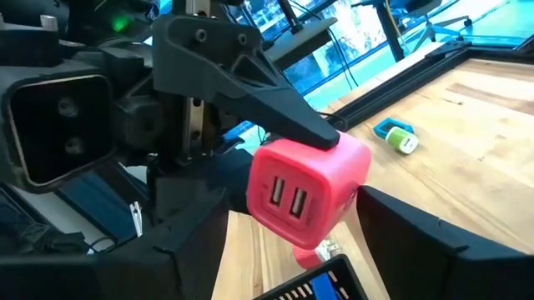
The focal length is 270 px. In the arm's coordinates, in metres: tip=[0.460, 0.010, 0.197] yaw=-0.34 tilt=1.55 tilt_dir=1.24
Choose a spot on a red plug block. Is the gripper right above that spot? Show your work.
Red plug block: pixel (306, 178)
Where the gripper would land: (298, 195)
Offset right in the image ≈ 0.010 m
Offset up in the image ≈ -0.019 m, ignoring height (the point only appears above the landing spot because of the viewpoint)
Image right, in the arm's axes = (cos(yaw), sin(yaw)) = (cos(-0.34), sin(-0.34)) = (0.943, -0.333)
Image up, in the arm's axes = (-sin(yaw), cos(yaw)) = (0.333, 0.943)
Move = offset right × image right + offset up × image up = 0.010 × (0.943, -0.333) + (-0.019) × (0.333, 0.943) = (0.003, -0.021) m
New position = tip + move = (0.460, 0.010) + (0.003, -0.021) = (0.463, -0.011) m
Length of the move = √(0.003² + (-0.021)²) = 0.021 m
Lined up (within 0.02 m)? 0.021 ≥ 0.02, so no
